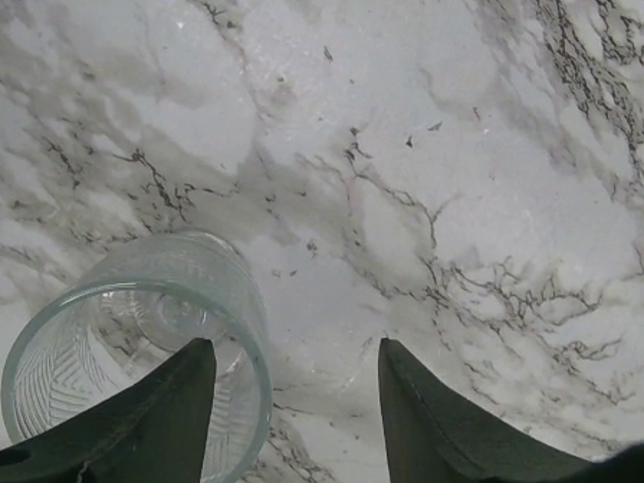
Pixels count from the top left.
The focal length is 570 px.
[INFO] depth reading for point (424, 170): 25.3 cm
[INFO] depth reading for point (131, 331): 25.1 cm
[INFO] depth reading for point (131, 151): 23.9 cm
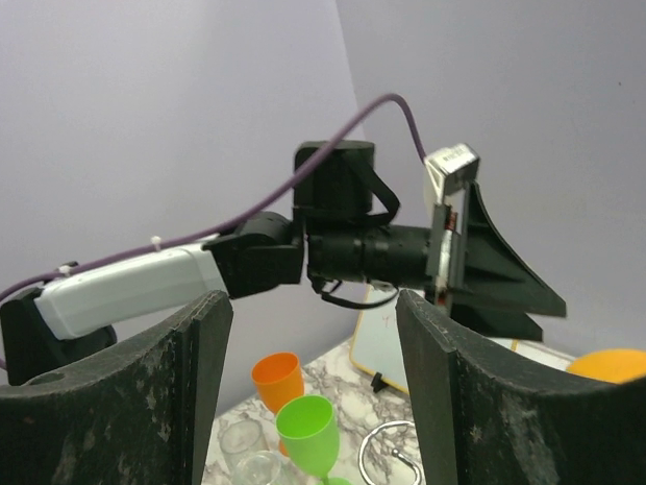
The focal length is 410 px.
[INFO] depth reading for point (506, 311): 29.2 cm
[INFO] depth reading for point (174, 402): 9.6 cm
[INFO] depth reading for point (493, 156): 74.7 cm
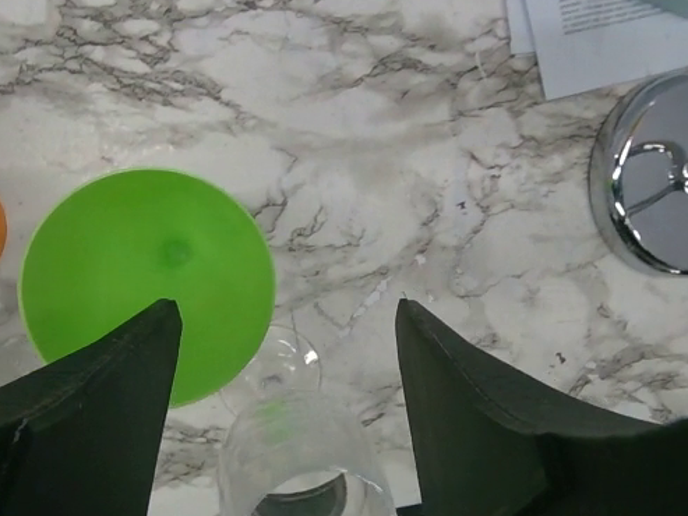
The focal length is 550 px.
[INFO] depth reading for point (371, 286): 36.9 cm
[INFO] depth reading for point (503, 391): 8.7 cm
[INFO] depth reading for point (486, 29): 36.6 cm
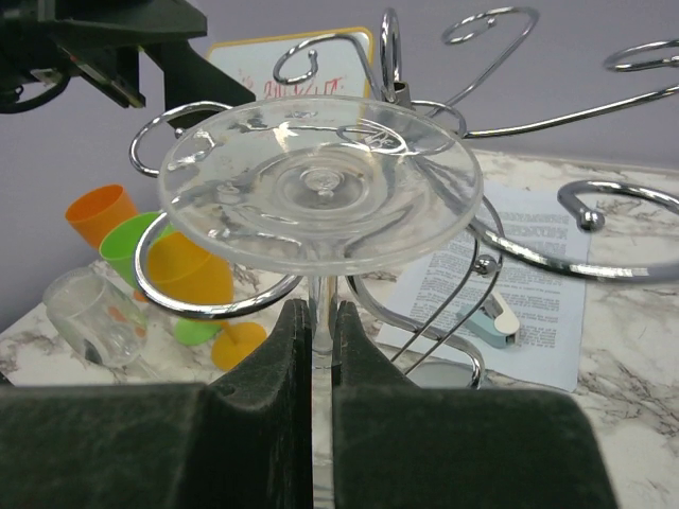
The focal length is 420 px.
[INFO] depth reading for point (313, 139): 13.7 cm
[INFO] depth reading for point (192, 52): 33.3 cm
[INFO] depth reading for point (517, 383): 41.5 cm
